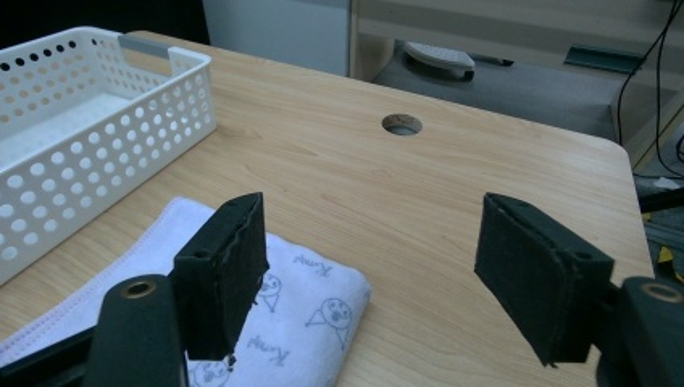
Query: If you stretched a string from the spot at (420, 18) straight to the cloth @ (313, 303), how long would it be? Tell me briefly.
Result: About 134.6 centimeters apart.
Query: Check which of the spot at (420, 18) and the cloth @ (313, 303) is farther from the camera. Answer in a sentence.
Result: I think the spot at (420, 18).
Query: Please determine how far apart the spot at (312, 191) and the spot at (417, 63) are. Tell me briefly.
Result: Looks like 178.9 centimeters.
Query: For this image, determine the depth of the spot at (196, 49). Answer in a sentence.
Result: The camera is 58.8 centimeters from the spot at (196, 49).
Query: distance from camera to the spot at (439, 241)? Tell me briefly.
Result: 29.6 centimeters from the camera.
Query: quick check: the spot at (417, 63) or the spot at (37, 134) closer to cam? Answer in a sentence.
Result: That's the spot at (37, 134).
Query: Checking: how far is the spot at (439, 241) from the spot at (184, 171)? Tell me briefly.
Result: About 25.6 centimeters apart.
